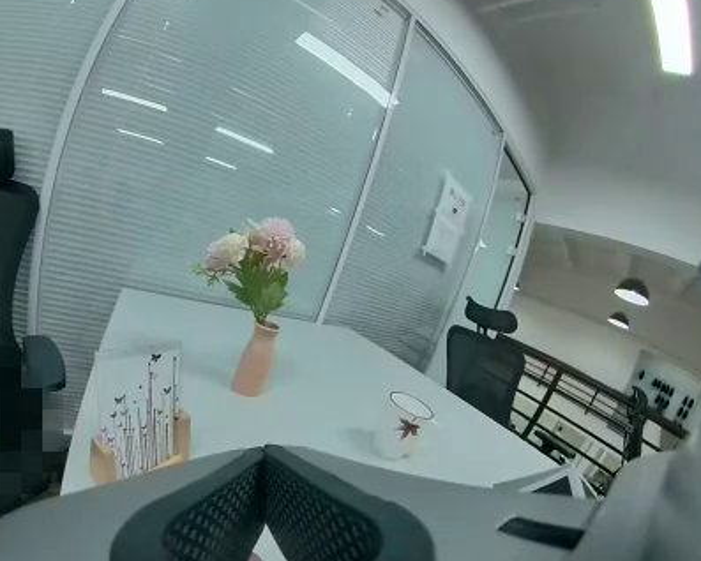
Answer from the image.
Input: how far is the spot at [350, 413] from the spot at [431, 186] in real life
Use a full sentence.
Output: Measured point to point, the spot at [431, 186] and the spot at [350, 413] are 133.8 cm apart.
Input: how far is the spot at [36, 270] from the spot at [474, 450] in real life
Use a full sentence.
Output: Measured point to point, the spot at [474, 450] and the spot at [36, 270] are 128.8 cm apart.
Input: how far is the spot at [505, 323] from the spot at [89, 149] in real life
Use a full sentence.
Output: Measured point to point, the spot at [89, 149] and the spot at [505, 323] are 205.6 cm apart.
